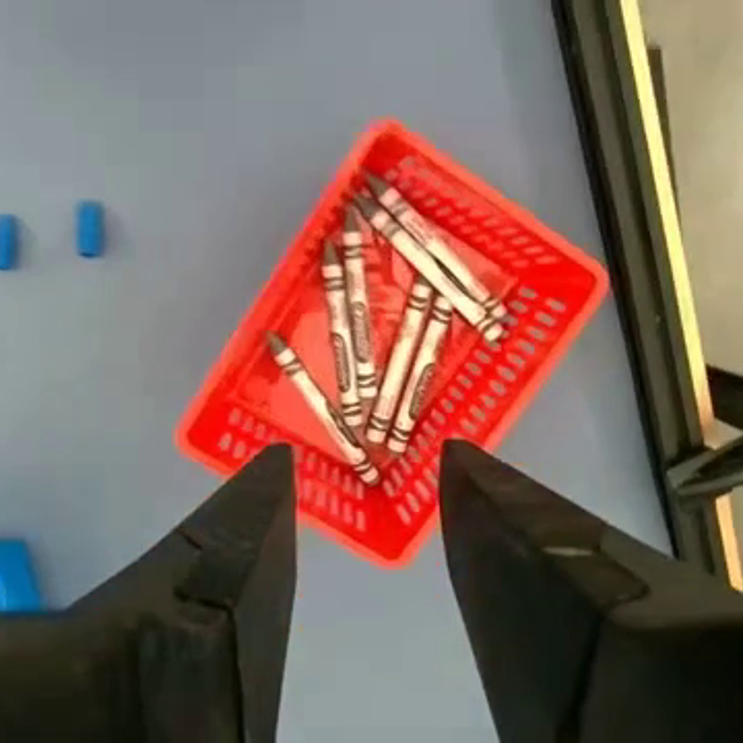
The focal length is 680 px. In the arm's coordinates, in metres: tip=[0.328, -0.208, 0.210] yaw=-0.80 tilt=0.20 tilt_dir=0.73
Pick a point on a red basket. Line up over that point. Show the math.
Red basket: at (246, 413)
Going straight down, the gripper lands at: (321, 334)
Error right in the picture ~ -0.036 m
Error up in the picture ~ -0.039 m
Picture right, in the arm's axes = (cos(yaw), sin(yaw)) = (cos(-0.80), sin(-0.80)) = (0.697, -0.717)
Picture up, in the arm's axes = (-sin(yaw), cos(yaw)) = (0.717, 0.697)
Move = error right * picture right + error up * picture up = -0.036 * (0.697, -0.717) + (-0.039) * (0.717, 0.697) = (-0.053, -0.001) m
New position = tip + move = (0.328, -0.208) + (-0.053, -0.001) = (0.275, -0.209) m
Distance to move = sqrt((-0.053)**2 + (-0.001)**2) = 0.053 m
Lined up before moving (within 0.02 m)? 0.053 >= 0.02, so no
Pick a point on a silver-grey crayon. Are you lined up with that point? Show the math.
Silver-grey crayon: at (393, 199)
Going straight down, the gripper lands at: (321, 334)
Error right in the picture ~ 0.031 m
Error up in the picture ~ 0.061 m
Picture right, in the arm's axes = (cos(yaw), sin(yaw)) = (cos(-0.80), sin(-0.80)) = (0.697, -0.717)
Picture up, in the arm's axes = (-sin(yaw), cos(yaw)) = (0.717, 0.697)
Move = error right * picture right + error up * picture up = 0.031 * (0.697, -0.717) + 0.061 * (0.717, 0.697) = (0.065, 0.020) m
New position = tip + move = (0.328, -0.208) + (0.065, 0.020) = (0.393, -0.188) m
Distance to move = sqrt(0.065**2 + 0.020**2) = 0.068 m
Lined up (within 0.02 m)? 0.068 >= 0.02, so no
